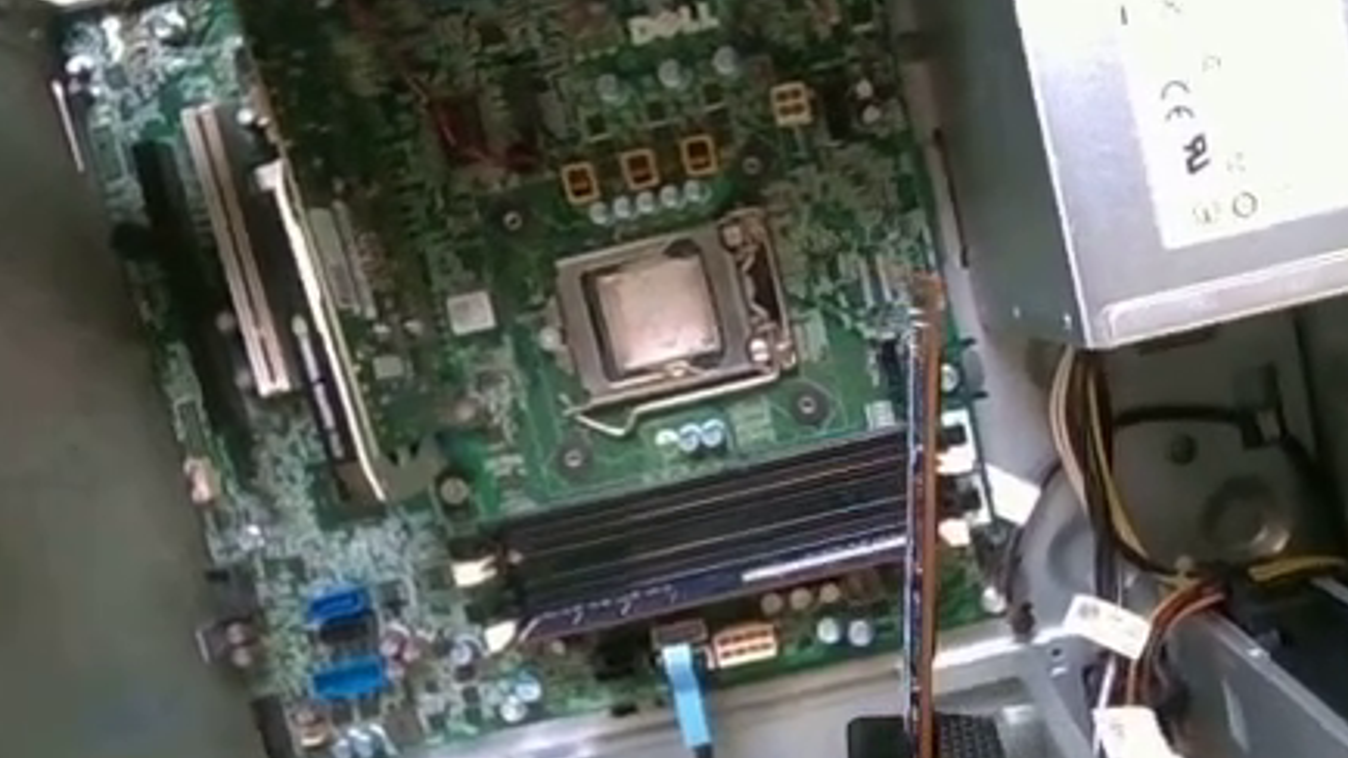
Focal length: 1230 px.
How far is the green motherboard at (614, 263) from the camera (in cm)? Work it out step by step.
Actual size ≈ 24.3 cm
Opposite edges: (159, 361), (927, 196)
Size in the image = √((927 − 159)² + (361 − 196)²) = 786 px
Depth = focal length × actual size ÷ size in the image = 1230 × 24.3 ÷ 786 = 38.0 cm
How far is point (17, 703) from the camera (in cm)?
29.1
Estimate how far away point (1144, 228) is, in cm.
23.7
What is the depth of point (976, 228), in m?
0.351
